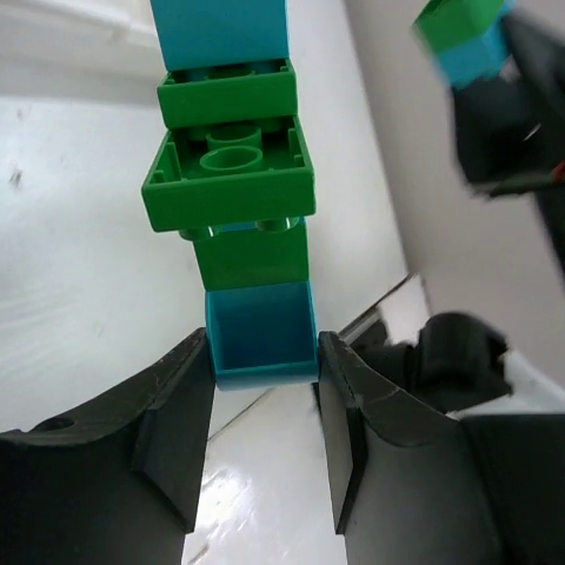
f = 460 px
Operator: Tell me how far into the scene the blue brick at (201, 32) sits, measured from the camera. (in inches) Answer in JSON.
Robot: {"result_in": 4.4}
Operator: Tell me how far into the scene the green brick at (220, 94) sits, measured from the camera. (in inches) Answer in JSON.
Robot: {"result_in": 4.3}
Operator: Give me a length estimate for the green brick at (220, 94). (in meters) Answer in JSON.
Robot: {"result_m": 0.033}
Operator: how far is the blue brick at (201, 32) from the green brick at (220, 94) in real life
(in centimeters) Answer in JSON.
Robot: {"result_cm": 1.7}
